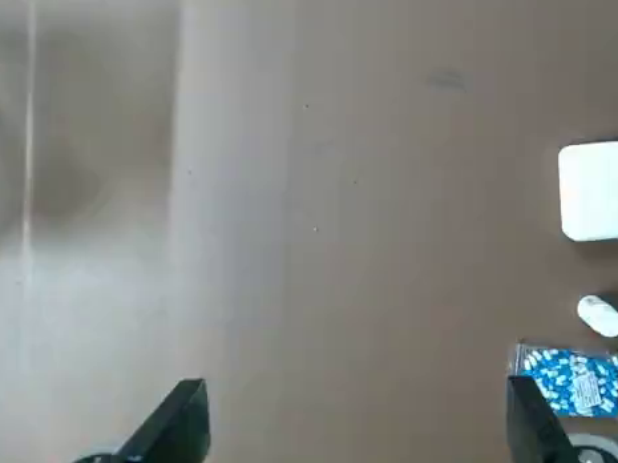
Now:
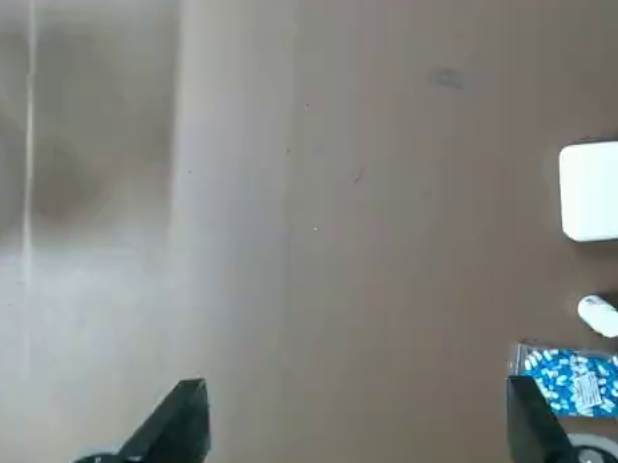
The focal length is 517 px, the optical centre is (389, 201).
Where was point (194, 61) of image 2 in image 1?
[193, 62]
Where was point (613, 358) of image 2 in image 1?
[612, 358]
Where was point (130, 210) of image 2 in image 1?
[130, 211]
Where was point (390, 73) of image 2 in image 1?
[389, 74]
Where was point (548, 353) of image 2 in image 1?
[547, 353]
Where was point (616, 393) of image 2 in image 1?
[615, 392]
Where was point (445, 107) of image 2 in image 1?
[444, 107]
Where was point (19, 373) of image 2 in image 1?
[19, 373]
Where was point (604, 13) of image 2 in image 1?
[602, 14]
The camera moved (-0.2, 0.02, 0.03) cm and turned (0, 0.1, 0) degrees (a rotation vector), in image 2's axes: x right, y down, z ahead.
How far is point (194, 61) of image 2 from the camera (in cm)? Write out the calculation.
Match in image 1: (193, 62)
Lens distortion: small
Without the rotation = (193, 62) rotated by (0, -0.1, 0) degrees = (192, 62)
Disparity in x = 192 − 194 = -2 px, too small to triangulate
Depth by eye ≈ 57.6 cm
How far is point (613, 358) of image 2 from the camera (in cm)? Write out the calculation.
Match in image 1: (612, 358)
Lens distortion: small
Without the rotation = (612, 358) rotated by (0, -0.1, 0) degrees = (611, 358)
Disparity in x = 611 − 613 = -2 px, too small to triangulate
Depth by eye ≈ 62.1 cm
